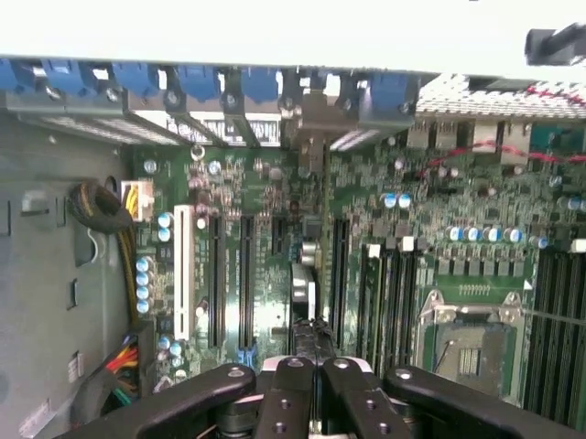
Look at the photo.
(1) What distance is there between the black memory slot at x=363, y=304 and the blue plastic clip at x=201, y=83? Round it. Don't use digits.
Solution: eighteen centimetres
